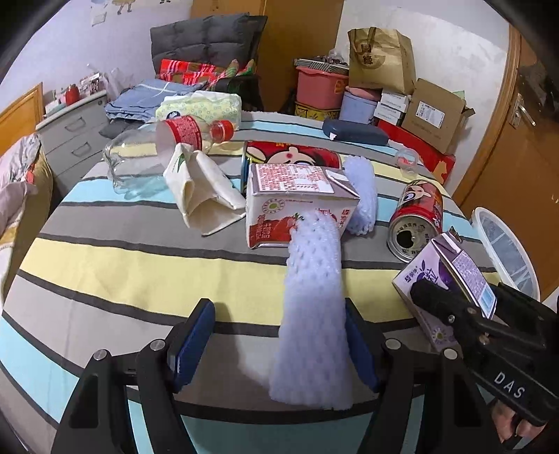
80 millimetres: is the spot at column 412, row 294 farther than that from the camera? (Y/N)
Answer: Y
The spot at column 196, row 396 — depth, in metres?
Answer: 0.085 metres
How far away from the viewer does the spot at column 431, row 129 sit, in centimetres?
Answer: 60.8 centimetres
